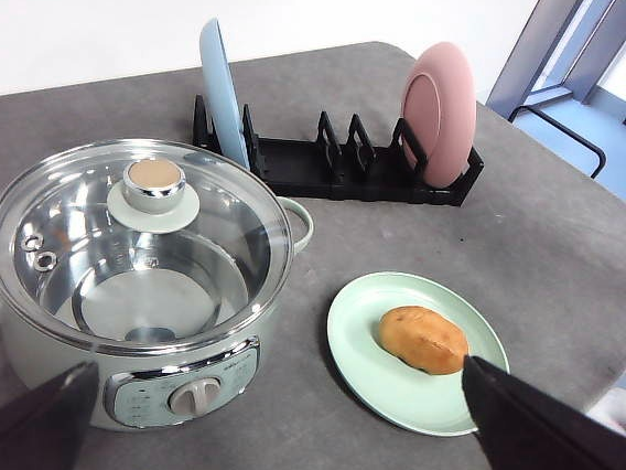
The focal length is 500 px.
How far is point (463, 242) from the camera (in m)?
0.72
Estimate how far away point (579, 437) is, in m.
0.08
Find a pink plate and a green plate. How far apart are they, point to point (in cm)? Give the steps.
Pink plate: pixel (438, 109), depth ≈ 66.1 cm
Green plate: pixel (363, 352), depth ≈ 54.4 cm
Difference in the image plane ≈ 31.8 cm
Depth difference = 66.1 - 54.4 = 11.7 cm
Total distance = sqrt(difference in the image plane^2 + depth difference^2) = sqrt(31.8^2 + 11.7^2) = 33.9 cm
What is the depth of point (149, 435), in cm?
43.8
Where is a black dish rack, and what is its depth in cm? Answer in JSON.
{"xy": [363, 169], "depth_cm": 73.4}
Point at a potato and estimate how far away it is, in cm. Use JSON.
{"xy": [424, 338], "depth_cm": 51.2}
